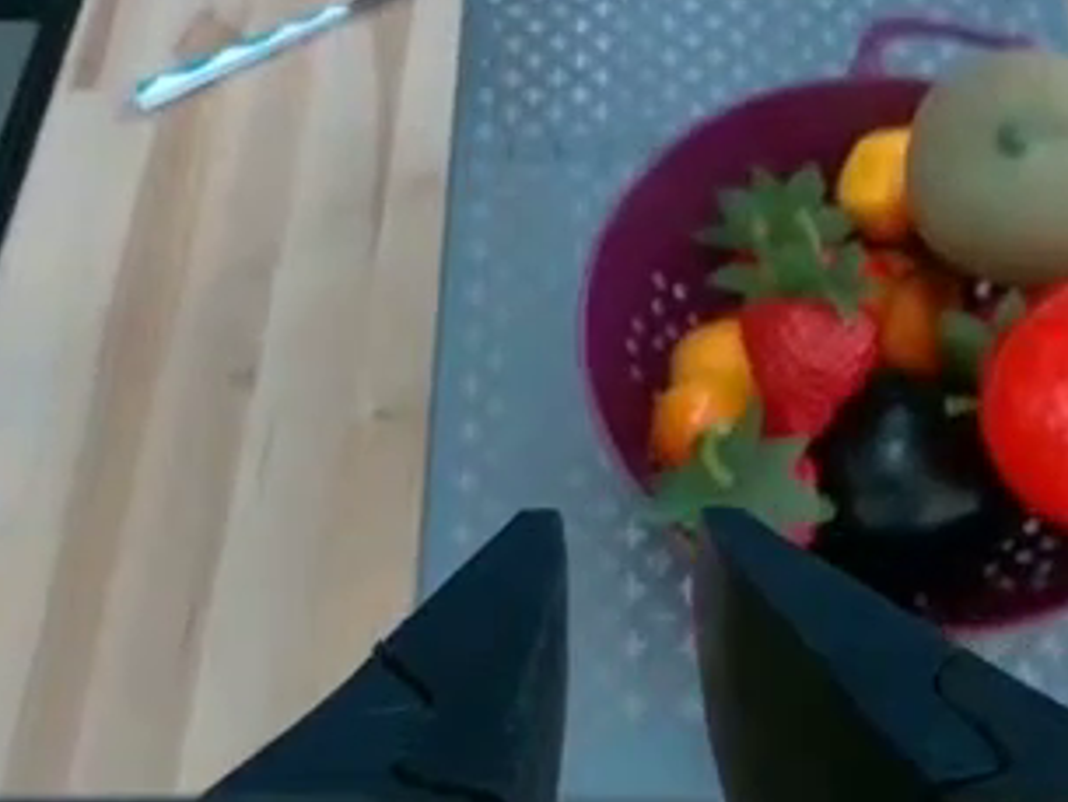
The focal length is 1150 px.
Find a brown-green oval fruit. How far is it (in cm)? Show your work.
Position in the image: (1027, 141)
Edges: (1025, 50), (1025, 285)
Size in the image = 285 - 50 = 235 px
Physical size ~ 5.1 cm
Depth = focal length * physical size / size in the image = 1150 * 5.1 / 235 = 25.0 cm
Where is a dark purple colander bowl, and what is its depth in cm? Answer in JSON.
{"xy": [1045, 569], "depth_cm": 25.4}
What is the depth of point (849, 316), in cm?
24.9
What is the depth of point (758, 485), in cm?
24.9
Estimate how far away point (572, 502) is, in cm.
32.9
